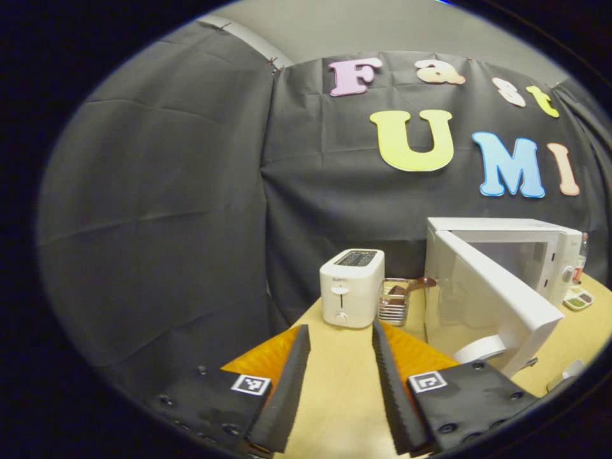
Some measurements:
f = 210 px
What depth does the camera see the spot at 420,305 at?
Looks like 19.7 inches.
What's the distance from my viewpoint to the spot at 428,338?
About 12.5 inches.
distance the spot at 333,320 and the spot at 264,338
My estimate is 20.2 inches.
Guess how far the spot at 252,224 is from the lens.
Roughly 32.2 inches from the viewpoint.
